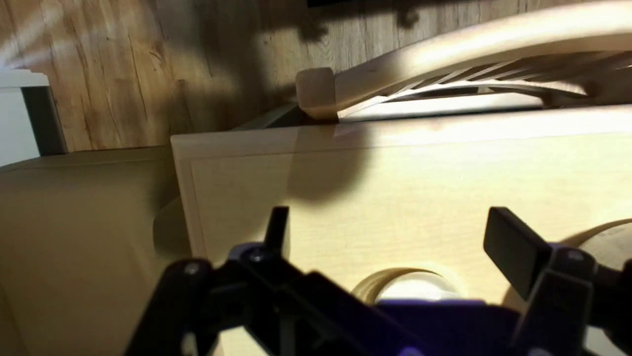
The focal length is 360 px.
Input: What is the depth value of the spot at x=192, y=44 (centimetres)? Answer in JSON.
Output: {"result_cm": 113.1}
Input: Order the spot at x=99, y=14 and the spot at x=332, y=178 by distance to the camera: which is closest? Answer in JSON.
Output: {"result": "spot at x=332, y=178"}
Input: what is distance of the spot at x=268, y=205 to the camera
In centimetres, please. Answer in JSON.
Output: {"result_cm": 42.3}
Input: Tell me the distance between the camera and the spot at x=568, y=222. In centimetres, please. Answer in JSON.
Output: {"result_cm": 41.6}
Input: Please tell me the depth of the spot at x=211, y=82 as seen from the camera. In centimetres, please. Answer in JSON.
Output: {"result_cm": 115.8}
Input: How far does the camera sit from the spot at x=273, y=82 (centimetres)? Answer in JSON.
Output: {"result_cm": 114.7}
